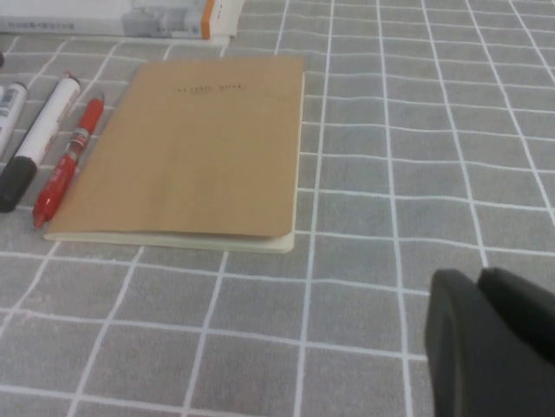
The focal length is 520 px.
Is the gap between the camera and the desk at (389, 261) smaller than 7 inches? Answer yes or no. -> no
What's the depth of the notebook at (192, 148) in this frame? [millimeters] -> 350
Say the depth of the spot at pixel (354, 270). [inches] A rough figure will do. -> 11
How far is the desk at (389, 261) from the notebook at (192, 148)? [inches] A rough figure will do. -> 6
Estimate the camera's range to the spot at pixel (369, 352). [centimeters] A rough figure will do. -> 25
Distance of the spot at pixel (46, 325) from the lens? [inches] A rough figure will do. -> 10
